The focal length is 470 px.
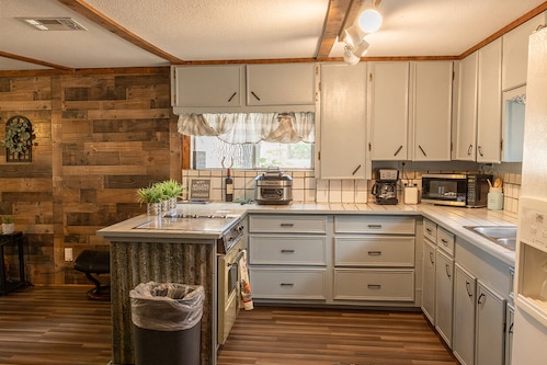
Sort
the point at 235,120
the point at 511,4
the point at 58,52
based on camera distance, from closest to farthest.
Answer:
the point at 511,4 → the point at 58,52 → the point at 235,120

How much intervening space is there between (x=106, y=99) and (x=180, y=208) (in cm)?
149

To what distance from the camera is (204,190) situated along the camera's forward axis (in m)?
4.57

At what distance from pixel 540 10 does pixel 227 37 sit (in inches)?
77.6

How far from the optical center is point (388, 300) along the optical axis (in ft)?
13.0

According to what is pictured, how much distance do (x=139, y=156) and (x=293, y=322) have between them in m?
2.20

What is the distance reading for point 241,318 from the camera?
12.5 ft

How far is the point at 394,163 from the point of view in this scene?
4509 mm

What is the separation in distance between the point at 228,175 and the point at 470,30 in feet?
7.93

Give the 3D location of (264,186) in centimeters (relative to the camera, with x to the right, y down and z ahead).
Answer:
(-8, 4, 419)

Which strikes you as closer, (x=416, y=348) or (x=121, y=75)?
(x=416, y=348)

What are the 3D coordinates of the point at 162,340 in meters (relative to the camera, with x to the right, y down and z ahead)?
(-0.58, 0.82, 2.40)

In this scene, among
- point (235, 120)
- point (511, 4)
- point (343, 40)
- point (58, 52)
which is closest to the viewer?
point (511, 4)

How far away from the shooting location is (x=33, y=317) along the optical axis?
3.76 m

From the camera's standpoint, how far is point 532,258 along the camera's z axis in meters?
1.71

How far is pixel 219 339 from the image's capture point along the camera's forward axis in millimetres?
2898

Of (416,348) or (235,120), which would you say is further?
(235,120)

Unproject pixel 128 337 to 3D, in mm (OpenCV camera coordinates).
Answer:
(-867, 926, 2740)

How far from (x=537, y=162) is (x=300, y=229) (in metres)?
2.54

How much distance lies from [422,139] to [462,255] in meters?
1.57

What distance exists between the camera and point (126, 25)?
3033 millimetres

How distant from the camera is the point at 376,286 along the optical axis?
3975mm

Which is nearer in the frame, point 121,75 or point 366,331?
point 366,331
